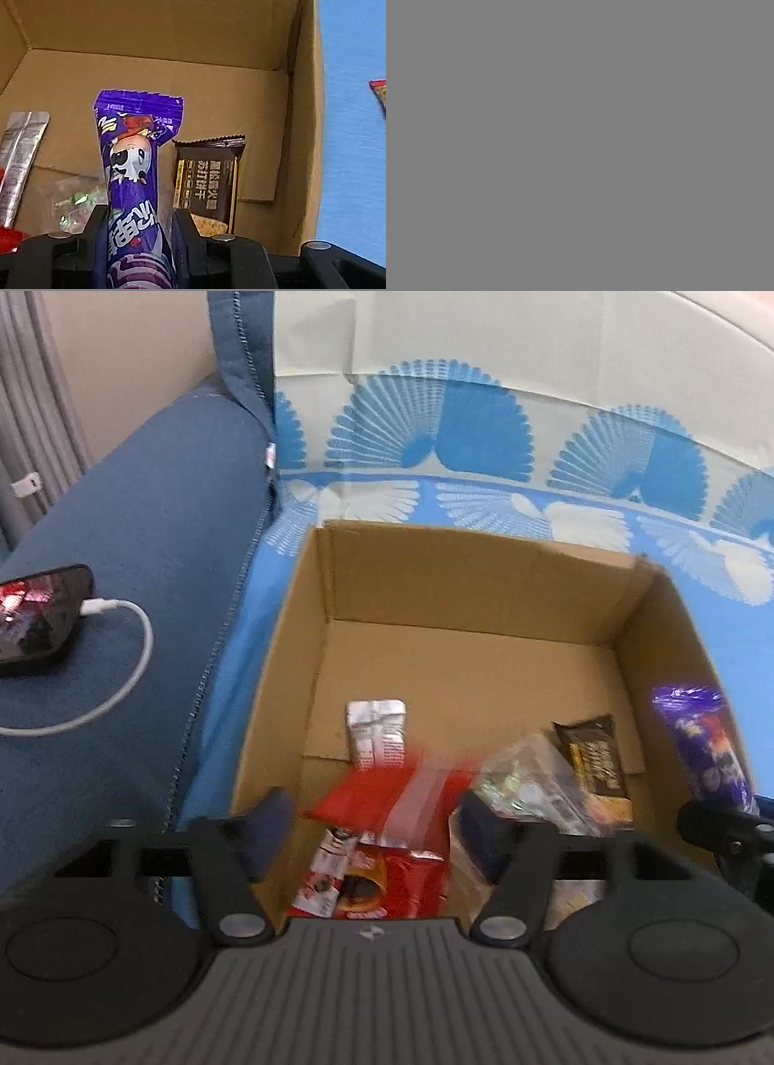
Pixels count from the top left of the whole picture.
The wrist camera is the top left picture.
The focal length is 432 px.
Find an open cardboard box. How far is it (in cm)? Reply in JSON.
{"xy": [147, 8], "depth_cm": 35.8}
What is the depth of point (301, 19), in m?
0.308
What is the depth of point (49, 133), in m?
0.369
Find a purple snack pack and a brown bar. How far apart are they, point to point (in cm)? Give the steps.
Purple snack pack: at (137, 192), depth ~ 13.0 cm
Brown bar: at (208, 186), depth ~ 29.1 cm
Difference in the image plane ~ 5.2 cm
Depth difference = 29.1 - 13.0 = 16.1 cm
Total distance = sqrt(difference in the image plane**2 + depth difference**2) = sqrt(5.2**2 + 16.1**2) = 16.9 cm
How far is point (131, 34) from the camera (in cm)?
38.7
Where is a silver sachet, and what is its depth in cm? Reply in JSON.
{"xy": [19, 163], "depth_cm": 34.0}
